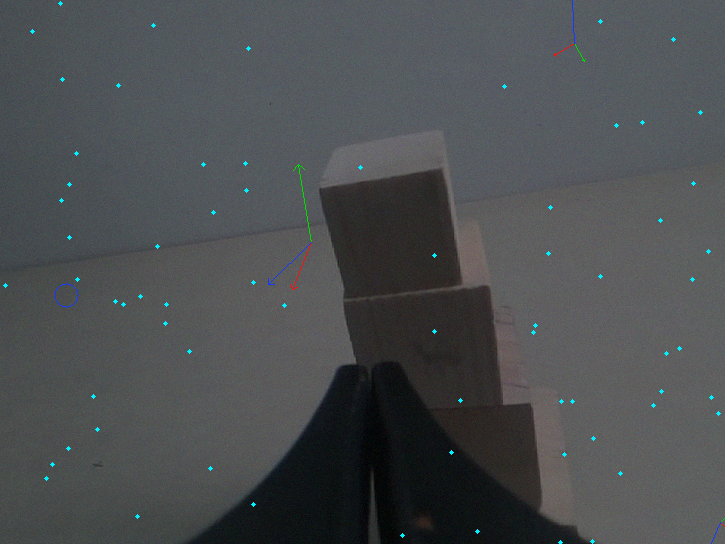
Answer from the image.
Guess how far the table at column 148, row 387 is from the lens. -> 46.7 cm.
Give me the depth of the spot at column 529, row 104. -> 63.6 cm.
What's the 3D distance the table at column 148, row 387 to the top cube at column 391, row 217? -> 37.4 cm.
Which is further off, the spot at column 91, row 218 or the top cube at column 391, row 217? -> The spot at column 91, row 218.
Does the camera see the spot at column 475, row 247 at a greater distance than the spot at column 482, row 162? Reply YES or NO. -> NO.
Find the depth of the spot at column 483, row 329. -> 18.0 cm.
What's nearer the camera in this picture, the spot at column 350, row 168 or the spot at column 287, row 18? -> The spot at column 350, row 168.
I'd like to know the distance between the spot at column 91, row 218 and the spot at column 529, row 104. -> 56.9 cm.
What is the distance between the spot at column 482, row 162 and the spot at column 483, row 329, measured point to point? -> 52.0 cm.
